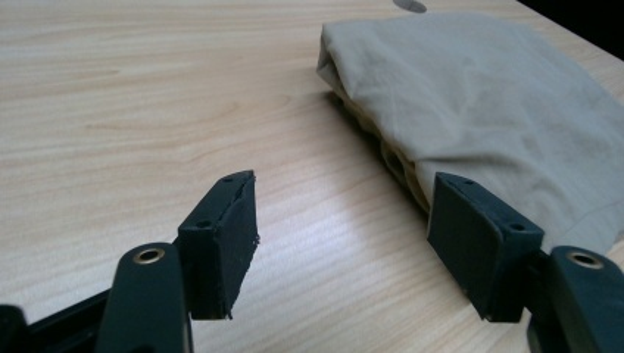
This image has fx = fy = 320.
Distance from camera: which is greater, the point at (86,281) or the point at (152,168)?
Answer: The point at (152,168)
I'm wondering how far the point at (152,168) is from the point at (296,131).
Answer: 3.9 in
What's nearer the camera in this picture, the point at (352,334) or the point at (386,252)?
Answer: The point at (352,334)
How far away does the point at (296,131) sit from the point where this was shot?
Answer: 9.3 in
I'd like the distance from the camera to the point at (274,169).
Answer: 8.2 in
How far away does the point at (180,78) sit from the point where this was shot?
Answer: 9.9 in
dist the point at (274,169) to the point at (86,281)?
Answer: 4.5 in
